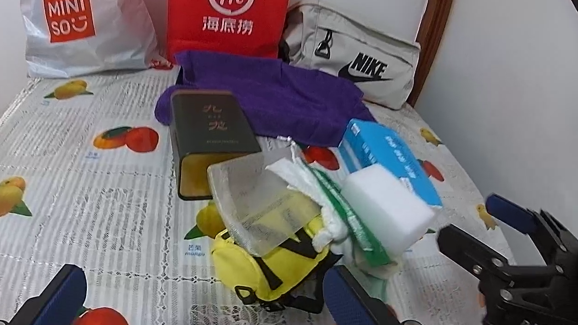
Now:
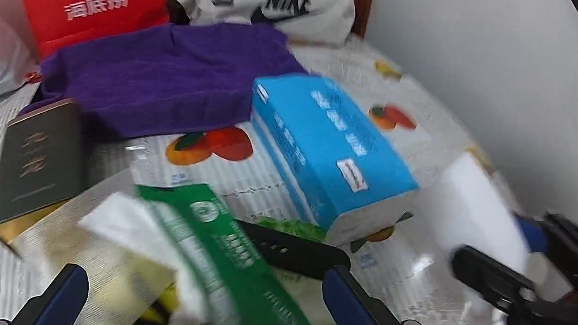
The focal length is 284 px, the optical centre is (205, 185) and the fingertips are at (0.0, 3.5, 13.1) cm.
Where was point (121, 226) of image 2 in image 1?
[291, 177]
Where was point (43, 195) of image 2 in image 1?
[230, 145]
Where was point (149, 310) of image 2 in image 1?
[294, 235]
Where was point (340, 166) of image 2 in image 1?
[401, 179]
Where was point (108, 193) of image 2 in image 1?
[278, 157]
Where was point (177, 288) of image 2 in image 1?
[323, 216]
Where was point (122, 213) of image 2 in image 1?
[290, 170]
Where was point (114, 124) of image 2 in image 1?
[251, 121]
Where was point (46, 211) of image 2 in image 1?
[231, 156]
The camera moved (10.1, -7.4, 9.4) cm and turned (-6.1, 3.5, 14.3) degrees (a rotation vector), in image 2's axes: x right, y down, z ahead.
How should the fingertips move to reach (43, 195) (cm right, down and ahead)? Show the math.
Same point in image 1: (230, 145)
Lens distortion: too large to triangulate
Depth ≈ 16.3 cm
Right of the camera ≈ -10.5 cm
Down from the camera ≈ 0.6 cm
From the fingertips = (right, down, depth) - fingertips = (-10.5, 0.6, 16.3) - (0.0, 3.5, 13.1) = (-10.5, -2.9, 3.2) cm
Between the fingers? no
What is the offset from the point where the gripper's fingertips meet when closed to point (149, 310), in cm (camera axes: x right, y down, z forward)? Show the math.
Same point in image 1: (294, 235)
Lens distortion: too large to triangulate
Depth ≈ 14.8 cm
Right of the camera ≈ -3.1 cm
Down from the camera ≈ 7.0 cm
From the fingertips = (right, down, depth) - fingertips = (-3.1, 7.0, 14.8) - (0.0, 3.5, 13.1) = (-3.1, 3.5, 1.7) cm
Between the fingers? no
